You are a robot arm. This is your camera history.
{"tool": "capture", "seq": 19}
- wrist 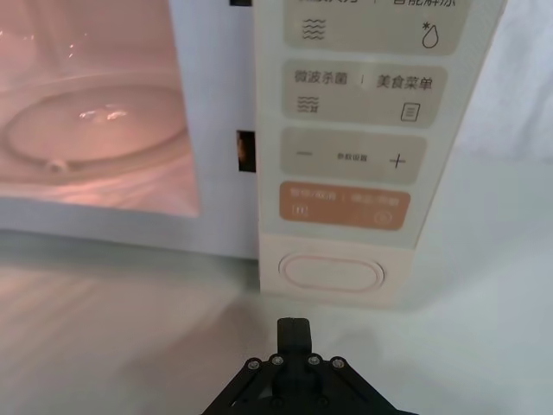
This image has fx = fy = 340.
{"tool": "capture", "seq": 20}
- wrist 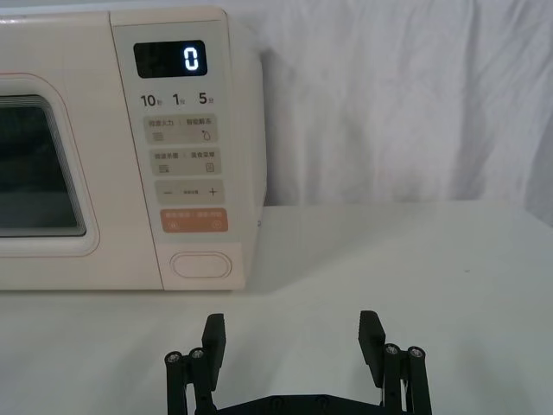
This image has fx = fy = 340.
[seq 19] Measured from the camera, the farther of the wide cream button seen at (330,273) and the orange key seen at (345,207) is the wide cream button.
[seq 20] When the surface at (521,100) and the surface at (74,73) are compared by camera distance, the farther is the surface at (521,100).
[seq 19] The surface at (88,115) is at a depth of 31.3 centimeters.
